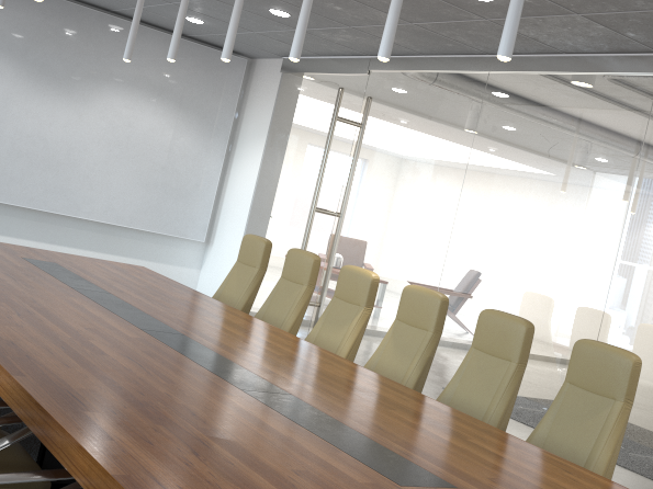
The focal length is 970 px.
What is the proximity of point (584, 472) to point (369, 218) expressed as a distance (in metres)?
6.09

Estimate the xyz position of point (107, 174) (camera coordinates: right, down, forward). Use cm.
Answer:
(-267, -86, 1217)

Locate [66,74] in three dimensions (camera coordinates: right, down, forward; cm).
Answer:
(-305, -201, 1173)

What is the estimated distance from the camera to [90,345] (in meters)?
4.60

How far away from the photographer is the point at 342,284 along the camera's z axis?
23.3 ft

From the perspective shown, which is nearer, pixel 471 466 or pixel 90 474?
pixel 90 474

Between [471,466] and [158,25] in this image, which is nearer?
[471,466]

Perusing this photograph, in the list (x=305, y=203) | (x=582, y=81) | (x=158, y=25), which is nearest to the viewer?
(x=582, y=81)

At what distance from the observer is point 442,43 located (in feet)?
29.2

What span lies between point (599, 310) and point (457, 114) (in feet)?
8.87

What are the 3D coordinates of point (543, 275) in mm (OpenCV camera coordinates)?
(1782, 258, 7875)

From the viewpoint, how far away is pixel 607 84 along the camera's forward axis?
764 cm

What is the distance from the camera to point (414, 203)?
951cm

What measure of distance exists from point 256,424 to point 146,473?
0.92m

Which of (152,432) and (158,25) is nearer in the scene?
(152,432)

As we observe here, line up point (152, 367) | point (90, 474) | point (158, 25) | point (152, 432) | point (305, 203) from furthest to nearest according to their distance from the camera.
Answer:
point (158, 25), point (305, 203), point (152, 367), point (152, 432), point (90, 474)

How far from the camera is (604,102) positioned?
7640mm

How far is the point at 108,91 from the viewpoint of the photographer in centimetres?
1201

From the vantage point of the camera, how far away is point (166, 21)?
11711mm

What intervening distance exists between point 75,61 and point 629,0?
7.54m

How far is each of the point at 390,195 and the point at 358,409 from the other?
219 inches

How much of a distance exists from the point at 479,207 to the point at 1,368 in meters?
5.58

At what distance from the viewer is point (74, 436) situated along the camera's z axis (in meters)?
3.08
